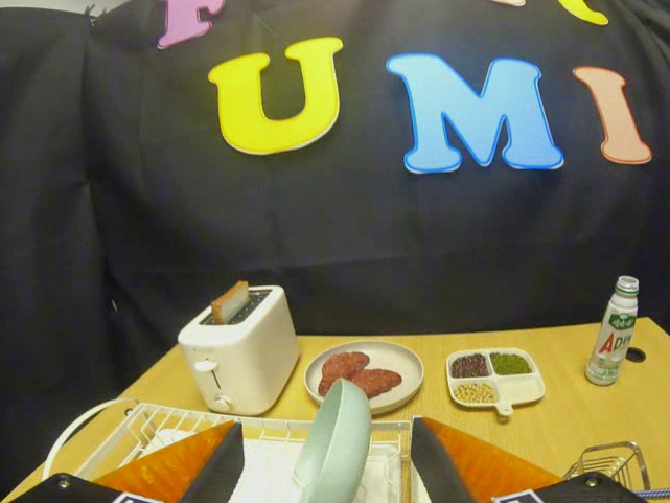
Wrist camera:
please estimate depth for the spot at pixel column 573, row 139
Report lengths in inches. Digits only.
23.7
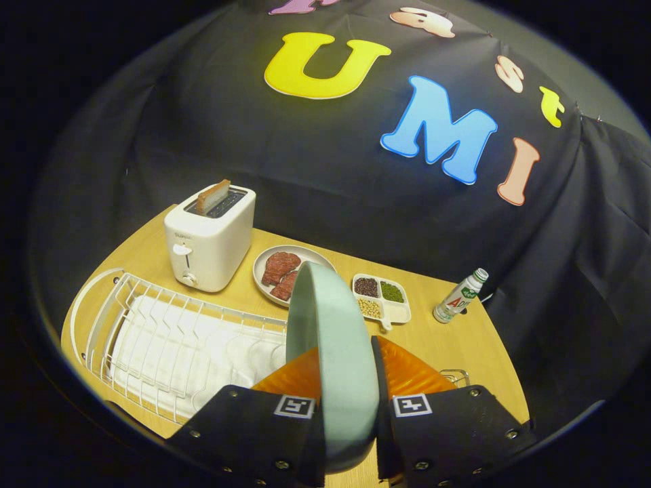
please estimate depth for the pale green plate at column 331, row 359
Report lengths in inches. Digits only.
3.2
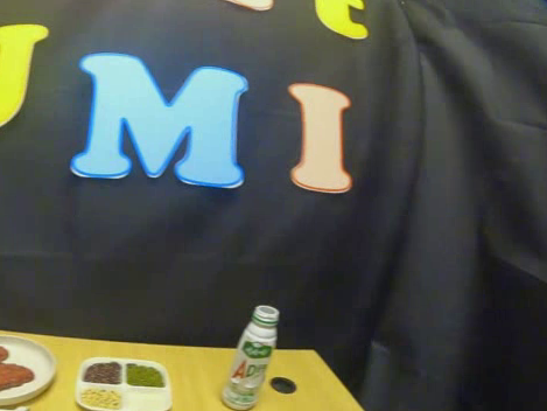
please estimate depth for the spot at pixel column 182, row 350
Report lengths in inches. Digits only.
29.2
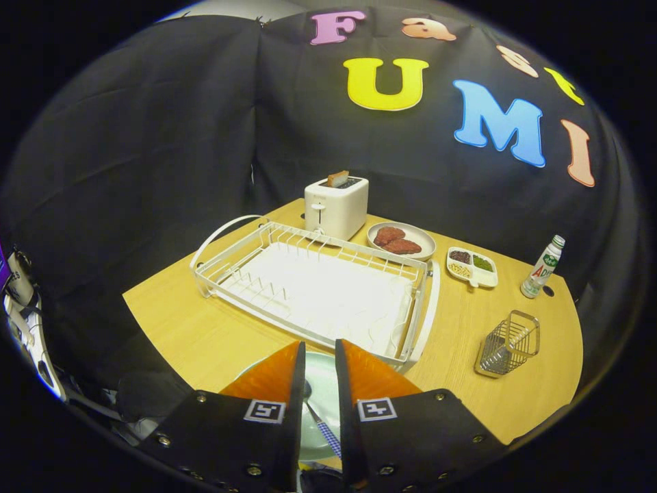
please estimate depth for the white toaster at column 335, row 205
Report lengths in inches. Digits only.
21.0
